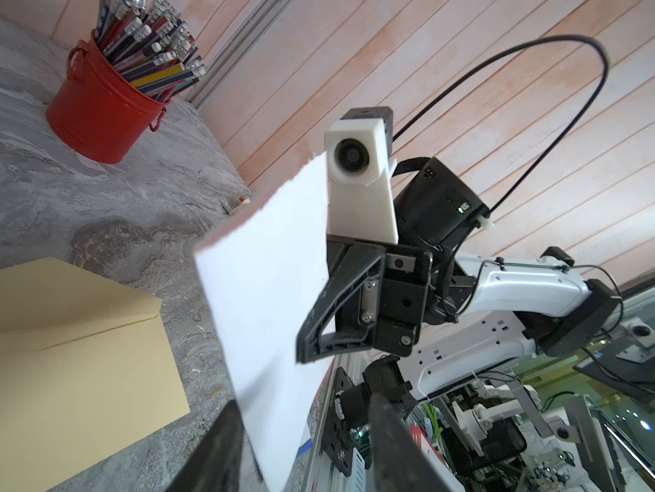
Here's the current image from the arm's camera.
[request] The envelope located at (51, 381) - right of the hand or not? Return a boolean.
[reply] false
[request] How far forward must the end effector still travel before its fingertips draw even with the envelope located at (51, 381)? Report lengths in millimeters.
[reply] 85 mm
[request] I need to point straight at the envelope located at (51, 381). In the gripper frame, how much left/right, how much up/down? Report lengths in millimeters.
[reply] left by 198 mm and down by 91 mm
